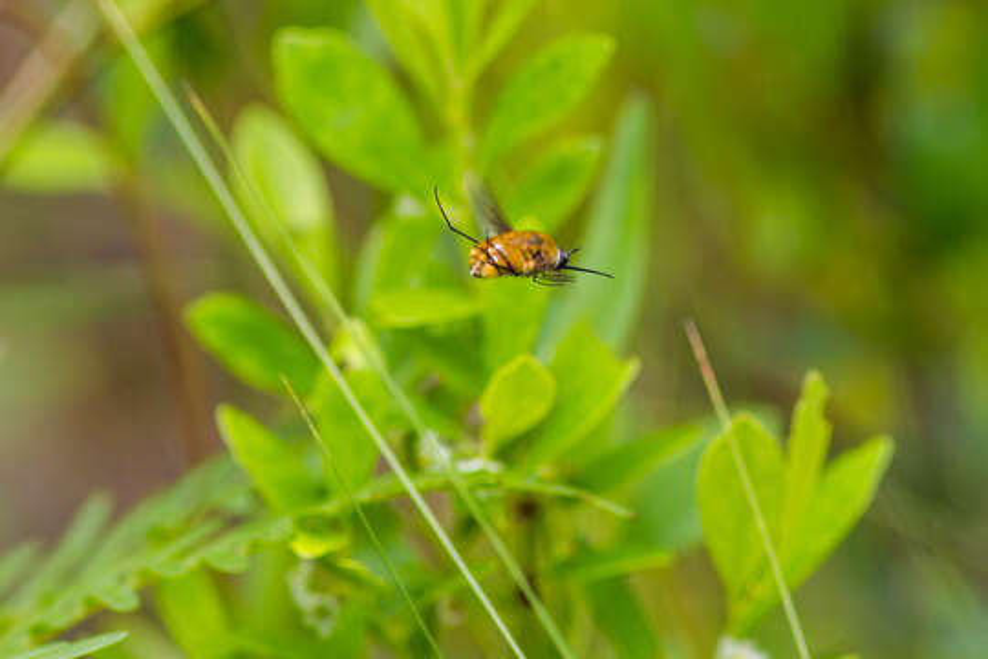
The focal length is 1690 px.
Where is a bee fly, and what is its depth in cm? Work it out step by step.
Location: (515, 248)
Endpoints: (432, 193), (613, 277)
Size in the image = √((613 − 432)² + (277 − 193)²) = 200 px
Physical size ≈ 2.0 cm
Depth = focal length × physical size ÷ size in the image = 1690 × 2.0 ÷ 200 = 16.9 cm
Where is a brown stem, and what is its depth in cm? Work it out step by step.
Location: (167, 321)
Endpoints: (130, 182), (204, 456)
Size in the image = √((204 − 130)² + (456 − 182)²) = 284 px
Physical size ≈ 4.7 cm
Depth = focal length × physical size ÷ size in the image = 1690 × 4.7 ÷ 284 = 28.0 cm
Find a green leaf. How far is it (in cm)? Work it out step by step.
Location: (613, 238)
Endpoints: (593, 326), (646, 101)
Size in the image = √((646 − 593)² + (326 − 101)²) = 231 px
Physical size ≈ 2.7 cm
Depth = focal length × physical size ÷ size in the image = 1690 × 2.7 ÷ 231 = 19.8 cm
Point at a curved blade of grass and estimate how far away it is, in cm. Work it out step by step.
Location: (469, 480)
Endpoints: (297, 513), (633, 513)
Size in the image = 633 − 297 = 336 px
Physical size ≈ 3.3 cm
Depth = focal length × physical size ÷ size in the image = 1690 × 3.3 ÷ 336 = 16.6 cm
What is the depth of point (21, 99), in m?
0.261
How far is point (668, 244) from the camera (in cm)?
38.1
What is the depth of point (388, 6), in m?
0.179
